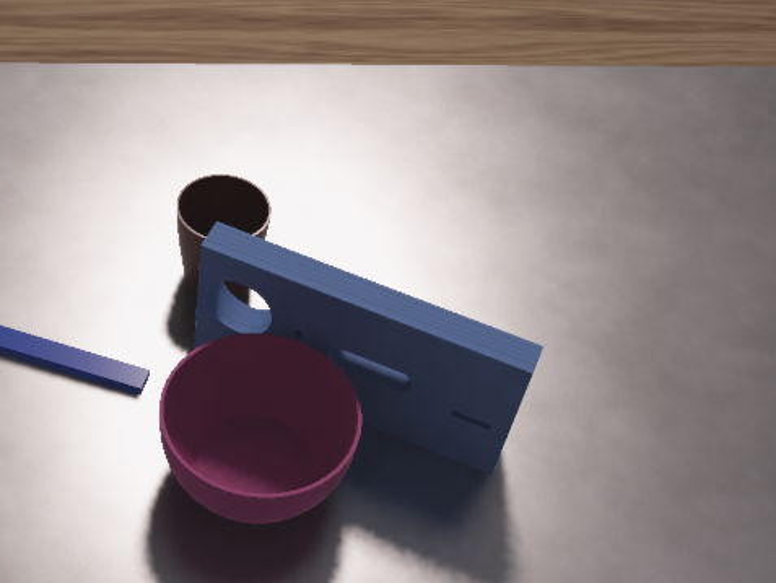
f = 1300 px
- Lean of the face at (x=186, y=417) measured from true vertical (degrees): 28
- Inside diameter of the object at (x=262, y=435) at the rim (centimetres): 10.2
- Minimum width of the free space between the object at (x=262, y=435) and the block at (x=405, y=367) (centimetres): 0.4
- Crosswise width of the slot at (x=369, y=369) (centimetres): 1.5
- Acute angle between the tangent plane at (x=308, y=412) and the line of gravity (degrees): 31
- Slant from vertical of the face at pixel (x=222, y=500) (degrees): 6
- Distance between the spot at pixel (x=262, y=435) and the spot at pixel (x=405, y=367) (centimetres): 9.3
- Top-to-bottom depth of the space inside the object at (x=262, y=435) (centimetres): 5.0
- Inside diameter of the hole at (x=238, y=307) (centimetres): 4.0
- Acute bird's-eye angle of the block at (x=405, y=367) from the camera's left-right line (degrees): 20
